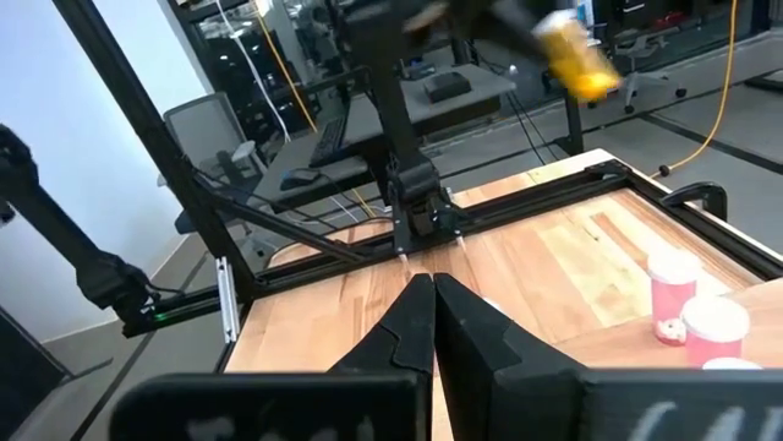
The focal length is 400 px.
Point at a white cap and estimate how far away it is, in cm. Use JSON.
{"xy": [716, 319], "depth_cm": 19.8}
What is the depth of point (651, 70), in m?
3.357
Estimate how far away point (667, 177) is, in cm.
216.3
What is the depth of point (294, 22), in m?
3.352
